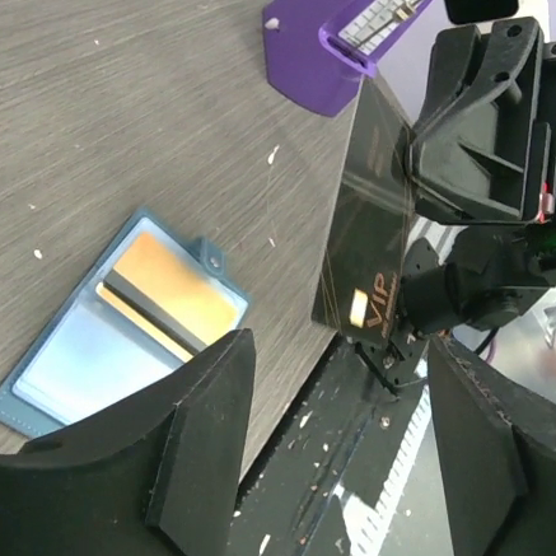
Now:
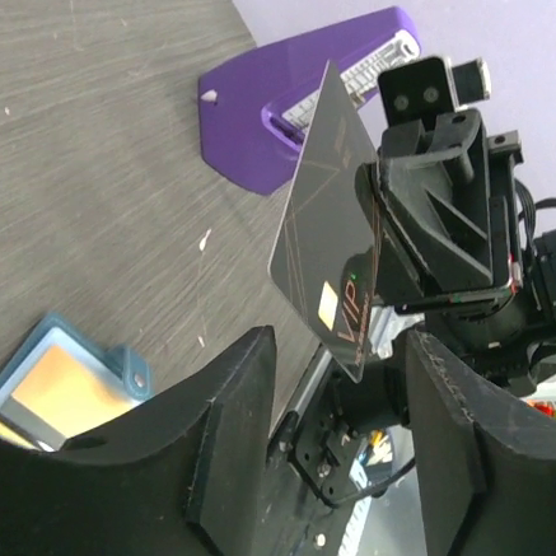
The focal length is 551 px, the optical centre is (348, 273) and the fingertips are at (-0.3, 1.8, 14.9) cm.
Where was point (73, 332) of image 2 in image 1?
[160, 224]
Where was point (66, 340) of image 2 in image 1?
[155, 229]
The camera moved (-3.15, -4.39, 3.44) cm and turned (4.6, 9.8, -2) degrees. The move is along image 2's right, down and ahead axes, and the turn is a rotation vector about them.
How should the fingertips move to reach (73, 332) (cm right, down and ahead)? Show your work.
Match in image 1: (160, 224)
Lens distortion: small
With the camera's turn undone = (160, 224) rotated by (-4.6, -9.8, 2) degrees = (49, 258)
Parallax in y = 258 - 332 = -74 px
Pixels from centre = 258 - 273 = -15 px
Depth = (focal length * move down - pixels from centre * move ahead) / parallax = (551 * (-4.39) - (-15) * 3.44) / (-74) = (-2418.89 - (-51.6)) / (-74) = -2367.29 / (-74) = 32.0 cm
Right of the camera = (x - centre x) * depth / focal length = (73 - 348) * 32.0 / 551 = -16.0 cm
Down from the camera = (y - centre y) * depth / focal length = (332 - 273) * 32.0 / 551 = 3.4 cm
Offset = (right, down, depth) - fingertips = (-16.0, 3.4, 32.0) - (-0.3, 1.8, 14.9) = (-15.7, 1.6, 17.1) cm
Between the fingers? no
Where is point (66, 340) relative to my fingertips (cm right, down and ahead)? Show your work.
Match in image 1: (155, 229)
Lens distortion: small
With the camera's turn undone = (155, 229) rotated by (-4.6, -9.8, 2) degrees = (43, 263)
Parallax in y = 263 - 340 = -77 px
Pixels from centre = 263 - 273 = -10 px
Depth = (focal length * move down - pixels from centre * move ahead) / parallax = (551 * (-4.39) - (-10) * 3.44) / (-77) = (-2418.89 - (-34.4)) / (-77) = -2384.49 / (-77) = 31.0 cm
Right of the camera = (x - centre x) * depth / focal length = (66 - 348) * 31.0 / 551 = -15.9 cm
Down from the camera = (y - centre y) * depth / focal length = (340 - 273) * 31.0 / 551 = 3.8 cm
Offset = (right, down, depth) - fingertips = (-15.9, 3.8, 31.0) - (-0.3, 1.8, 14.9) = (-15.6, 2.0, 16.1) cm
Between the fingers? no
